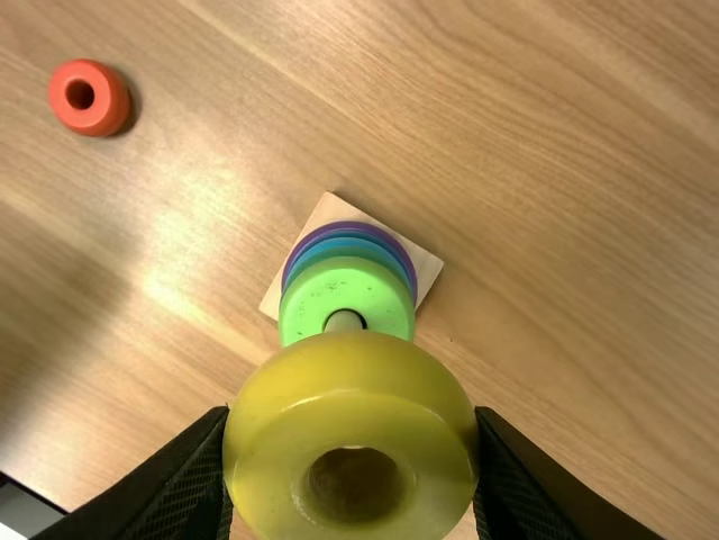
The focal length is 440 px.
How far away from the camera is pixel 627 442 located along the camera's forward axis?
296 mm

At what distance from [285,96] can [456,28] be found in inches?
4.31

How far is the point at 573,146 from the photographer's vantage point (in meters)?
0.266

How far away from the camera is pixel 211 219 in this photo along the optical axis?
279 millimetres

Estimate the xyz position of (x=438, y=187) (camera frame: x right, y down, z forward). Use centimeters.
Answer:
(5.4, -5.3, 27.2)

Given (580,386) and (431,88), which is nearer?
(431,88)

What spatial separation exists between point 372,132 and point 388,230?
6.3 cm

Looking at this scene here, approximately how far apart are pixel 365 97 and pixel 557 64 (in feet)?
0.382

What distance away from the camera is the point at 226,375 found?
295 millimetres

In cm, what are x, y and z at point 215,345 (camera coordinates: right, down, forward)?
(-9.2, 5.0, 29.2)

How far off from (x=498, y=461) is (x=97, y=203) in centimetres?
28.8

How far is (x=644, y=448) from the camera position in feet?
0.972

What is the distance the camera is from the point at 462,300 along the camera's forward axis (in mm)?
283

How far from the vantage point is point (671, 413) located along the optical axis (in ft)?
0.957

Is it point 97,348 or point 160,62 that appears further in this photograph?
point 97,348

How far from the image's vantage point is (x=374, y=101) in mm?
265

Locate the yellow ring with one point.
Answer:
(351,422)
